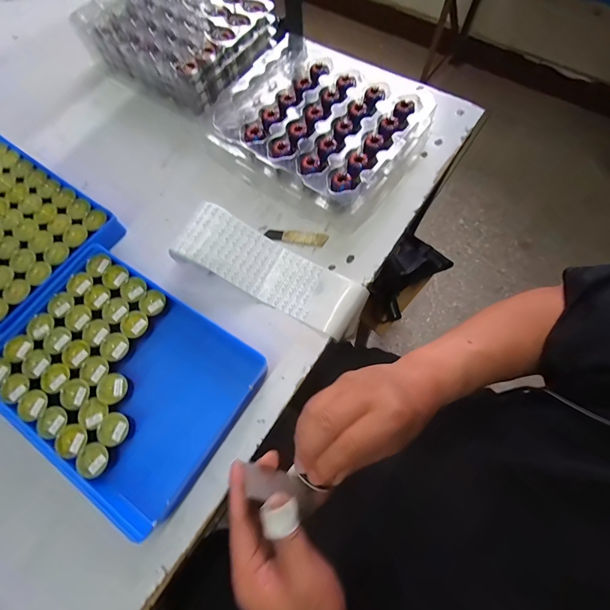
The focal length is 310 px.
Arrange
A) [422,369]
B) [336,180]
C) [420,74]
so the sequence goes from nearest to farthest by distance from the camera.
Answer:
[422,369] → [336,180] → [420,74]

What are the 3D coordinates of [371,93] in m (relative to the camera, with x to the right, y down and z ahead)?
(0.107, -0.339, 0.492)

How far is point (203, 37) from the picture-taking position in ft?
1.805

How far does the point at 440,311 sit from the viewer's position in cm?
117.2

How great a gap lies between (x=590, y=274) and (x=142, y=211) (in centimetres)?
61.2

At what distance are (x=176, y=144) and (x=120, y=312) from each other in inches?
12.91

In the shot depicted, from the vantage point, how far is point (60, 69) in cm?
70.0

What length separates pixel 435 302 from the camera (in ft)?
3.923

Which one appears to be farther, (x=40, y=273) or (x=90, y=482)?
(x=40, y=273)

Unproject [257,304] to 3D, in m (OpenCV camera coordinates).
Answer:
(-0.070, -0.001, 0.448)

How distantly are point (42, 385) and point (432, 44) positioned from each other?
211.4 centimetres

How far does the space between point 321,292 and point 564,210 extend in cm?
152.5

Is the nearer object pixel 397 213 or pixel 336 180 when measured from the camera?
pixel 336 180

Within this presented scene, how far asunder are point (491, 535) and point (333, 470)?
0.131 meters

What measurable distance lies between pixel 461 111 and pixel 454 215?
2.875 ft

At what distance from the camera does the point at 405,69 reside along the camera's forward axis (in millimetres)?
1805

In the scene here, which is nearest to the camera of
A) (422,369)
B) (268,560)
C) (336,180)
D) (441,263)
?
(268,560)

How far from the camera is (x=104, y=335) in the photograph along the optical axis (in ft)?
1.322

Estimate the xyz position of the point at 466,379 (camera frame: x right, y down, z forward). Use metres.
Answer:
(0.157, 0.072, 0.298)

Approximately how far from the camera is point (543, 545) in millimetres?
221

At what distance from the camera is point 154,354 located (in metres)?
0.413

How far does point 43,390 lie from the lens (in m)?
0.384

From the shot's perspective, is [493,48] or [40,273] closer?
[40,273]
